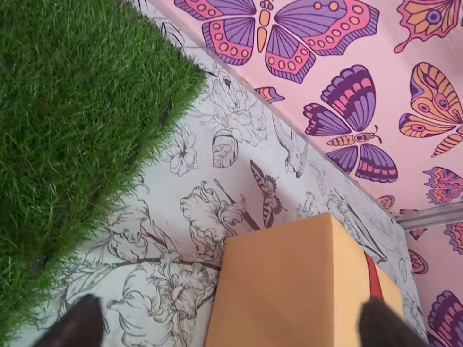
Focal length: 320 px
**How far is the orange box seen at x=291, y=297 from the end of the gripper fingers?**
~0.200 m

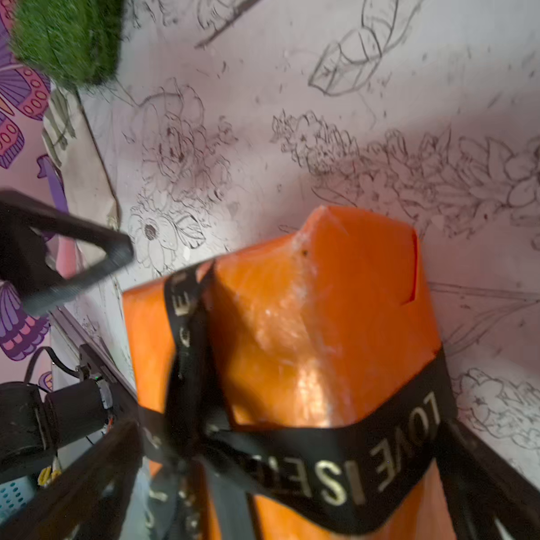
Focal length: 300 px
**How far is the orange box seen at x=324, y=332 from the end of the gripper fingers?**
~0.039 m

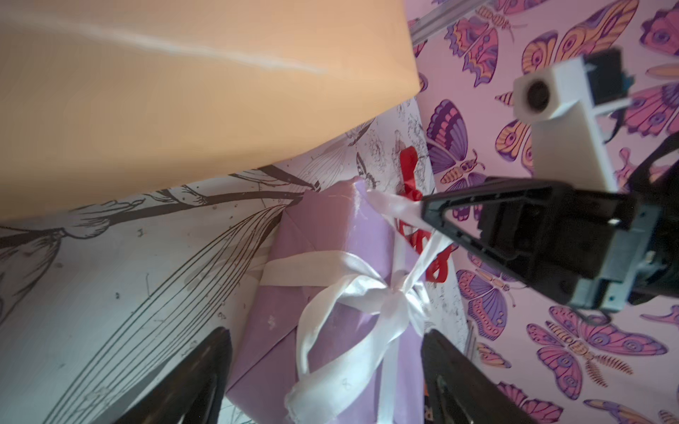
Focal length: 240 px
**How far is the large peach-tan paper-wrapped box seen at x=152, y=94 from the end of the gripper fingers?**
~0.093 m

